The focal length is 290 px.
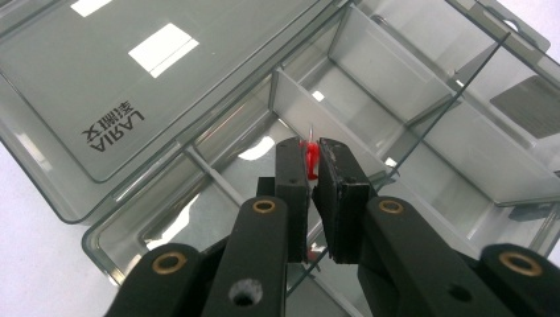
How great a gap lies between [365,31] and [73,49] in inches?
6.15

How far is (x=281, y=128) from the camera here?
6.14 inches

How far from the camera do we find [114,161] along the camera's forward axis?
13.9 cm

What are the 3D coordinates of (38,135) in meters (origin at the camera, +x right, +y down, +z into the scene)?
(-0.123, -0.012, 0.145)

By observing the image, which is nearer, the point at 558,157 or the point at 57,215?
the point at 57,215

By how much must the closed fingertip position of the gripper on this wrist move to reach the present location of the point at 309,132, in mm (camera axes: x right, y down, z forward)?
(5, -15, 31)

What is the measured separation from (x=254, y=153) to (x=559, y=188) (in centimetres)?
13.5

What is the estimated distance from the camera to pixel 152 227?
139 millimetres

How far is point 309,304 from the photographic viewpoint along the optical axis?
138 millimetres

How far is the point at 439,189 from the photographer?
157 mm

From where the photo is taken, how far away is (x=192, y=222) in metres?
0.142

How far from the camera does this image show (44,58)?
6.09 inches

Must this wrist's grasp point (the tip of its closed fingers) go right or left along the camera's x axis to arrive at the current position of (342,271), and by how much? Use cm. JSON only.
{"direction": "right", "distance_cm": 2.1}

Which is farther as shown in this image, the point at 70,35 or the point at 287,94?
the point at 70,35

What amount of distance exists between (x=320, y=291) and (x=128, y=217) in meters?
0.100

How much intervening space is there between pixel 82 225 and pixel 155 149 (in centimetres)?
5.1

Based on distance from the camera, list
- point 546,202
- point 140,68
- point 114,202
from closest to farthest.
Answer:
point 114,202
point 546,202
point 140,68

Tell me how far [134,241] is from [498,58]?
20.5 centimetres

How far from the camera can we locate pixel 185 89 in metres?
0.154

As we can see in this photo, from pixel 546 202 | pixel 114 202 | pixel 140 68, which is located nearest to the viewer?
pixel 114 202

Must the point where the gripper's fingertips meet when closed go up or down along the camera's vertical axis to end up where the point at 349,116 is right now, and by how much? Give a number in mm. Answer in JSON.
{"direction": "up", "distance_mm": 26}

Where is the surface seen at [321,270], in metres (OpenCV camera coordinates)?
(0.021, 0.055, 0.141)

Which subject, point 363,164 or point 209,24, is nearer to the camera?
point 363,164

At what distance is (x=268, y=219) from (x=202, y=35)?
0.451ft

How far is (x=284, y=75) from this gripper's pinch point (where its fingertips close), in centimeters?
3.8

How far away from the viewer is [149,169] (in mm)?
107

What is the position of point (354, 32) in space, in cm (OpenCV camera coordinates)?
(3.6, -6.2, 14.0)
